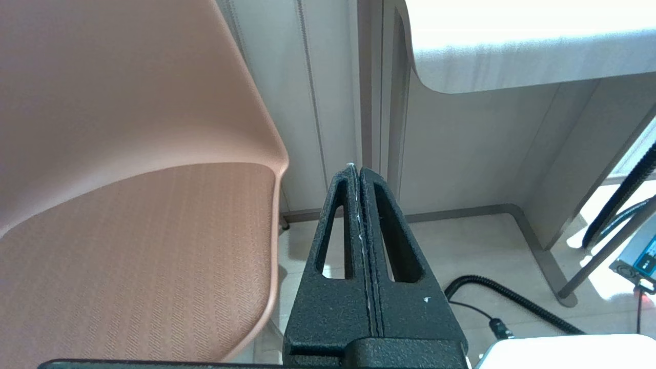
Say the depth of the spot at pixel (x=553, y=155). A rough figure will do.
90 centimeters
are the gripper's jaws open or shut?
shut
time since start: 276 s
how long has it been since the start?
276 seconds
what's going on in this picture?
a black gripper points out over a pale floor, with a chair on the left and some white furniture and cables on the right.
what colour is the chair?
it's a pinkish tan.
